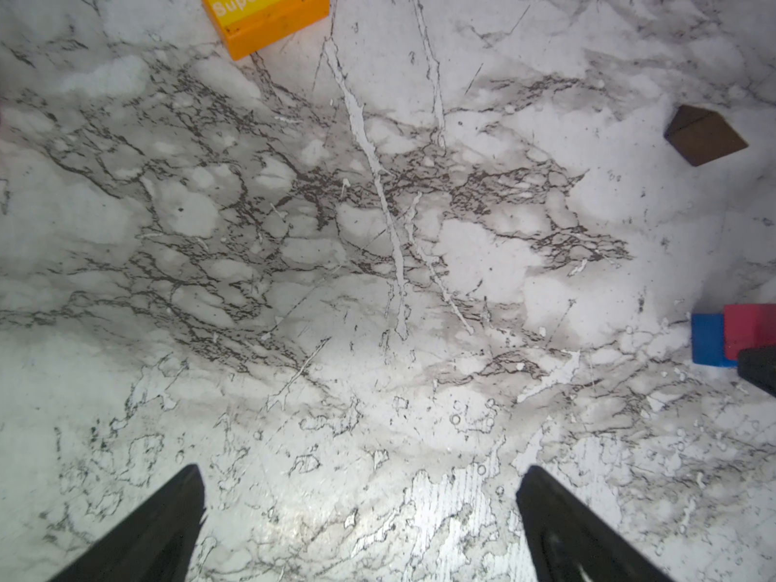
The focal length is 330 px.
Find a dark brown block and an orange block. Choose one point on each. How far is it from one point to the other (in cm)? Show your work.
Dark brown block: pixel (705, 134), depth ≈ 19.4 cm
Orange block: pixel (265, 20), depth ≈ 15.9 cm
Offset across the image ≈ 25.4 cm
Depth offset = 19.4 - 15.9 = 3.5 cm
Distance = √(offset across the image² + depth offset²) = √(25.4² + 3.5²) = 25.6 cm
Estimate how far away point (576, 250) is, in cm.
19.7
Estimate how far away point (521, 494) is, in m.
0.092
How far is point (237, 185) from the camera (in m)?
0.167
